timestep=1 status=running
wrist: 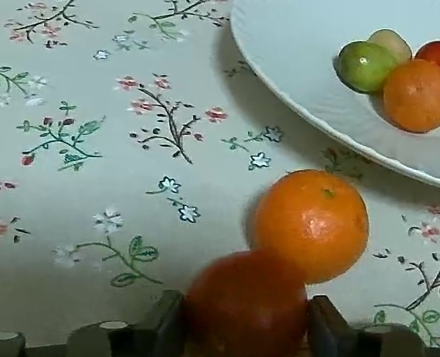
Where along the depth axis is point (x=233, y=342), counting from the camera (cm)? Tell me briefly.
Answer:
Looking through the camera, point (x=233, y=342) is about 13.4 cm away.
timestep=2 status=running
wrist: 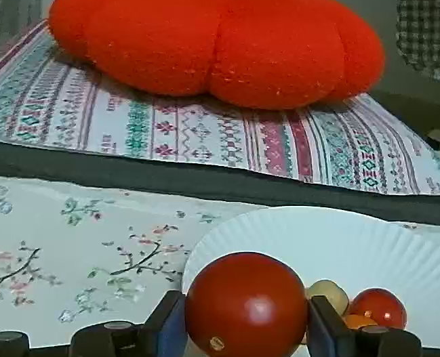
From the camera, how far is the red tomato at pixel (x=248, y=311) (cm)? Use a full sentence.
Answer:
The camera sees the red tomato at pixel (x=248, y=311) at a depth of 13.5 cm.
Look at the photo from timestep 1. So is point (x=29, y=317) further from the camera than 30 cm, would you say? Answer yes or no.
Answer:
No
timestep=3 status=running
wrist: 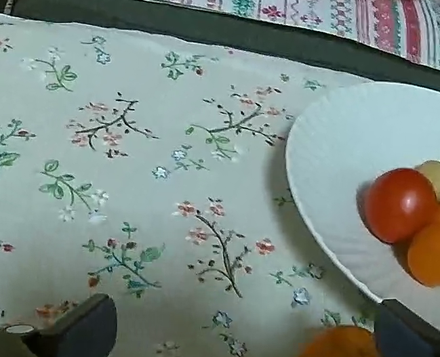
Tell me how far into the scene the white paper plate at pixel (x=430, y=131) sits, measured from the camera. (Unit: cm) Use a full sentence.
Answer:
The white paper plate at pixel (x=430, y=131) lies at roughly 33.0 cm from the camera.
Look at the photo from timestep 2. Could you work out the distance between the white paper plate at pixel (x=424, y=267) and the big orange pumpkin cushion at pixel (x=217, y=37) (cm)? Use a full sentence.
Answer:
The segment joining the white paper plate at pixel (x=424, y=267) and the big orange pumpkin cushion at pixel (x=217, y=37) has a length of 25.1 cm.
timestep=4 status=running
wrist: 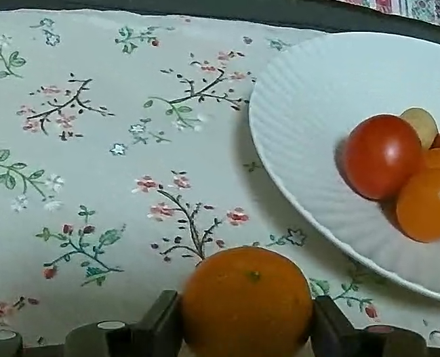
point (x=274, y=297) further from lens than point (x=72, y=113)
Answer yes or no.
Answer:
No
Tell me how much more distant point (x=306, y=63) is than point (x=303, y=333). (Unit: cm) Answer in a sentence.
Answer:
The depth of point (x=306, y=63) minus the depth of point (x=303, y=333) comes out to 14.7 cm.
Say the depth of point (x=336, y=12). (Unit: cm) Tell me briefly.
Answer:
The z-distance from the camera to point (x=336, y=12) is 37.1 cm.
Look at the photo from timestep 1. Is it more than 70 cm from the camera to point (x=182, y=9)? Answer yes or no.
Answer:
No
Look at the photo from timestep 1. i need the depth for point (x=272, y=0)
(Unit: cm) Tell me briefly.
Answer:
The distance from the camera to point (x=272, y=0) is 27.0 cm.
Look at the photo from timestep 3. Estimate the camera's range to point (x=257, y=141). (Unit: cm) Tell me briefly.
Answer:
The distance from the camera to point (x=257, y=141) is 32.5 cm.
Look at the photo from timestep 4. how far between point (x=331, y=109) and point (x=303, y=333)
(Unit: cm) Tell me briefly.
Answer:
The distance from point (x=331, y=109) to point (x=303, y=333) is 16.9 cm.
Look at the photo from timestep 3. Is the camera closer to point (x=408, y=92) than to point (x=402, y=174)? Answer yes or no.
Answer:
No
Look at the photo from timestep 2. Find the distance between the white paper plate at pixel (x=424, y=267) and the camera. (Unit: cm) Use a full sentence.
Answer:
The white paper plate at pixel (x=424, y=267) lies at roughly 34.1 cm from the camera.
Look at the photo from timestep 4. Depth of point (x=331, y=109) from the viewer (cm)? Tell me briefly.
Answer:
Looking through the camera, point (x=331, y=109) is about 27.9 cm away.
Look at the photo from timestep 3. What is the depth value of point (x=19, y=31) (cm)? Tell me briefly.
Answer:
The camera is separated from point (x=19, y=31) by 32.4 cm.
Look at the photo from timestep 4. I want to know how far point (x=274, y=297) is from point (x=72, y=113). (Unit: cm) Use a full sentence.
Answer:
A straight line from point (x=274, y=297) to point (x=72, y=113) would be 18.8 cm long.
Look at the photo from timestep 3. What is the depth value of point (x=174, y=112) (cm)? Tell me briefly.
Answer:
The picture puts point (x=174, y=112) at a depth of 32.9 cm.
